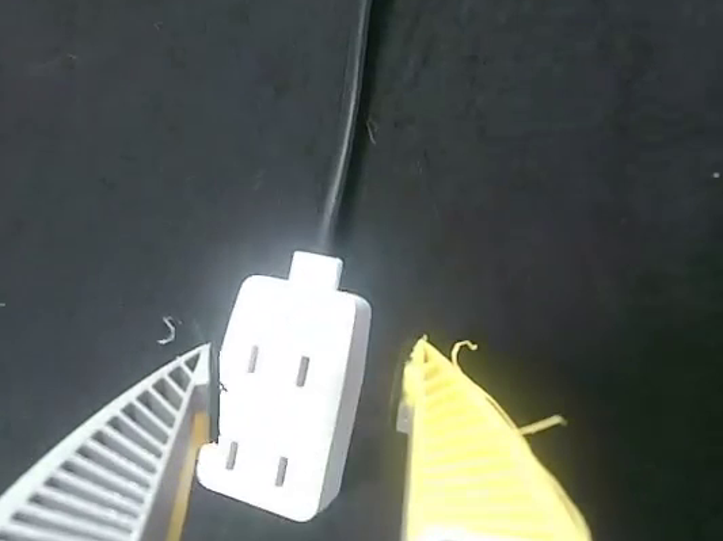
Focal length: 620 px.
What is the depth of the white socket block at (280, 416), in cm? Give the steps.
True size ≈ 5.6 cm
Edge pixels: (262, 509), (314, 254)
Apparent size = sqrt((314 - 262)^2 + (509 - 254)^2) = 260 px
Distance from the camera = focal length * true size / apparent size = 620 * 5.6 / 260 = 13.4 cm
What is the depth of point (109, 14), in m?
0.17
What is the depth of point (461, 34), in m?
0.14
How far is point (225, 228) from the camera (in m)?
0.16
